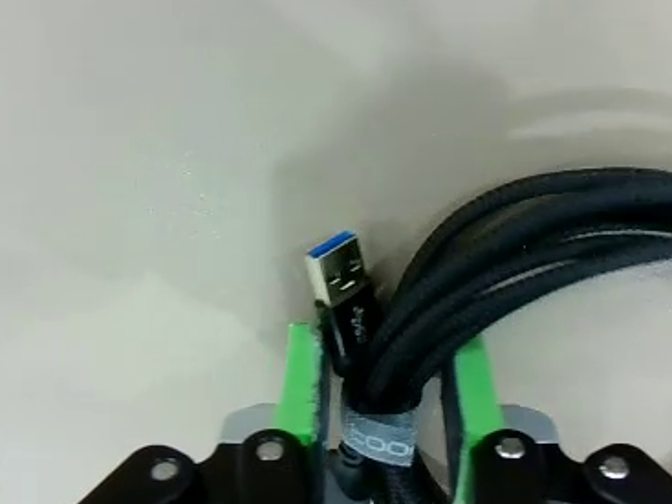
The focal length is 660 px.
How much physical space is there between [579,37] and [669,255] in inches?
2.01

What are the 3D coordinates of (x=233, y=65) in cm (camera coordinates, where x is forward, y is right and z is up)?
(13.3, -2.2, 3.9)

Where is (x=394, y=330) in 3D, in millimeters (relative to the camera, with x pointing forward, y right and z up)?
(143, 13, -17)

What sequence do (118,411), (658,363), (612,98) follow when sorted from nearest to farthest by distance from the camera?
1. (612,98)
2. (658,363)
3. (118,411)

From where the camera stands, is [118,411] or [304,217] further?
[118,411]

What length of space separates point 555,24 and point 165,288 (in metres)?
0.108

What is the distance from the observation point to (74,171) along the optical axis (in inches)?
5.80

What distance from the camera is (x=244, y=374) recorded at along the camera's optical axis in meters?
0.167

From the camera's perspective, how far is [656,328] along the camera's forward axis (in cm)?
15.0

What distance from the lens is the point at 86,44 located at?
0.134 metres

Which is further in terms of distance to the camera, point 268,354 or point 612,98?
point 268,354

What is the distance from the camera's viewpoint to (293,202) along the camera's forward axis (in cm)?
14.5

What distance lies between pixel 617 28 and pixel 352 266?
0.250 ft

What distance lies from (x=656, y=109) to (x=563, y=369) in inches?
2.68

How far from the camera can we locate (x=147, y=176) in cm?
14.6

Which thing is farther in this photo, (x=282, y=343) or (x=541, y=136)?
(x=282, y=343)

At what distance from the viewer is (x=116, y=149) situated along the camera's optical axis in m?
0.144

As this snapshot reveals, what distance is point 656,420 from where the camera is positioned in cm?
16.2

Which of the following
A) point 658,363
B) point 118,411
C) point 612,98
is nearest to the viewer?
point 612,98

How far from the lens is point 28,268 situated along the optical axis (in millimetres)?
161

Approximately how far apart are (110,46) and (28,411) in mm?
116

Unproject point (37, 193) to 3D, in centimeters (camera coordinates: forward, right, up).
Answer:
(15.1, -7.4, 1.4)

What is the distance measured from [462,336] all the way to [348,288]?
27 mm
